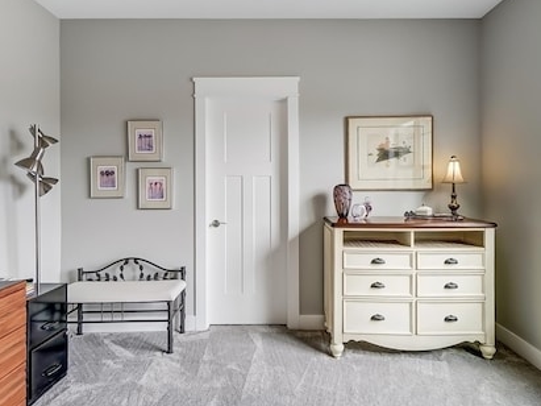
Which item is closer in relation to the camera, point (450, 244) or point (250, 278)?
point (450, 244)

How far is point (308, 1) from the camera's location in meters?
2.83

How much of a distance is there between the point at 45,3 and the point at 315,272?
9.85 feet

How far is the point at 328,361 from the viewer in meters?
2.68

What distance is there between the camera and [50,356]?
96.1 inches

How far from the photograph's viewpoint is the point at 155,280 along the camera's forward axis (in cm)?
329

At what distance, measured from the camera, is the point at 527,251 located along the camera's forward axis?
2.62 m

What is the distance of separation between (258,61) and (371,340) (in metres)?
2.34

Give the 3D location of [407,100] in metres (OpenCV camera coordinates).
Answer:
(1.17, -0.87, 3.19)

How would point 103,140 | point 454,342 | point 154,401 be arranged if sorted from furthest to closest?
1. point 103,140
2. point 454,342
3. point 154,401

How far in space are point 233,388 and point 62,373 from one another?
43.6 inches

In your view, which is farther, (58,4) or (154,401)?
(58,4)

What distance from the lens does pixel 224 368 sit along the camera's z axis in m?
2.63

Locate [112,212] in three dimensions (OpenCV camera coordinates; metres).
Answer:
(-1.32, 0.07, 3.30)

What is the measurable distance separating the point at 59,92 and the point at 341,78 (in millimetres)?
2369

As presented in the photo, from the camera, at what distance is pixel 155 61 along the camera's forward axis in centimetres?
322

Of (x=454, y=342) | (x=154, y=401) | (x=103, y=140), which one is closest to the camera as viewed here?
(x=154, y=401)

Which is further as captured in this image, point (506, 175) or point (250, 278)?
point (250, 278)

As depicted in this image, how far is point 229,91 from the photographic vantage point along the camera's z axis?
321 centimetres

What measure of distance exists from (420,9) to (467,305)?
7.46ft

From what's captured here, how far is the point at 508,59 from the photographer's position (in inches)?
108

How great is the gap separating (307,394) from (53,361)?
5.11 ft

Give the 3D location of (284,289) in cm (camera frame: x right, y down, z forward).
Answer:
(13, 74, 337)
